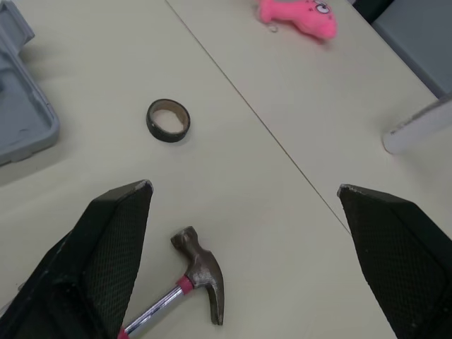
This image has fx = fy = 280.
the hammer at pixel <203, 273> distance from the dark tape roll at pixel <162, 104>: 16 centimeters.
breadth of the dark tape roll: 4 centimeters.
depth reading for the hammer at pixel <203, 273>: 21 centimeters.
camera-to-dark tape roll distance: 27 centimeters.
